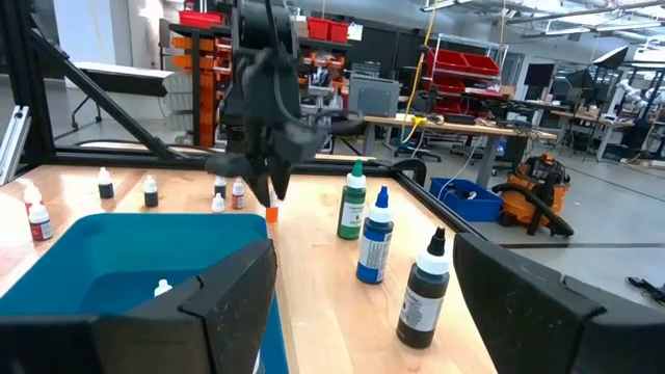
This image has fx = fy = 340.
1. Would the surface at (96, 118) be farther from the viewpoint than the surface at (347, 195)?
Yep.
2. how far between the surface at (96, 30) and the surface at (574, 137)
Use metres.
It's about 6.13 m.
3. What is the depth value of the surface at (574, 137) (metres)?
4.78 m.
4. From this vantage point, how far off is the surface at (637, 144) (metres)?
Close to 4.64 m.
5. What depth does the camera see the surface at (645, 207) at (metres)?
It's roughly 3.46 m from the lens.
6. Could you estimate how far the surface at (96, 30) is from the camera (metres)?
The camera is 3.45 m from the surface at (96, 30).
